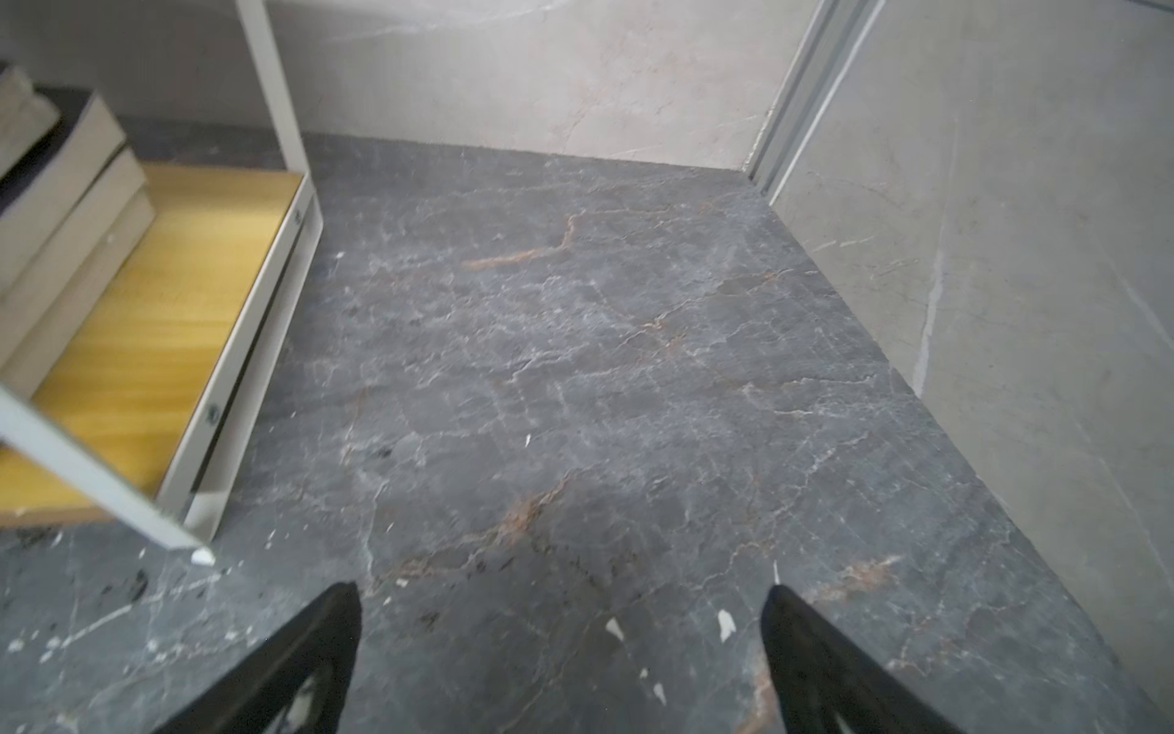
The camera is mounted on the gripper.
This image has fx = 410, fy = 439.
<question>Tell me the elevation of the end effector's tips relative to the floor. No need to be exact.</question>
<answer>I'd estimate 9 cm.</answer>
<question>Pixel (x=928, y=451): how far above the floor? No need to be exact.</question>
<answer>Its height is 0 cm.</answer>
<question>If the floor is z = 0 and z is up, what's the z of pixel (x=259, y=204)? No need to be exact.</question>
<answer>Its height is 4 cm.</answer>
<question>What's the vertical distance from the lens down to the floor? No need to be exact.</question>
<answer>The camera is at 19 cm.</answer>
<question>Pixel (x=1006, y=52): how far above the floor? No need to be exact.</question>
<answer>It's 15 cm up.</answer>
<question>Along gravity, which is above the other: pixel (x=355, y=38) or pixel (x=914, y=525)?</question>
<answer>Pixel (x=355, y=38) is higher.</answer>
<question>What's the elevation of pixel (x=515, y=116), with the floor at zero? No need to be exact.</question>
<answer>Its height is 2 cm.</answer>
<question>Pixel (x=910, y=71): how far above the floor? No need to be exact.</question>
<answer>Its height is 12 cm.</answer>
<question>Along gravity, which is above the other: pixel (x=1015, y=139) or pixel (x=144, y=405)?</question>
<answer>Pixel (x=1015, y=139) is higher.</answer>
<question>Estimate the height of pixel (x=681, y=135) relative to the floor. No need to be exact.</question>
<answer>It's 2 cm up.</answer>
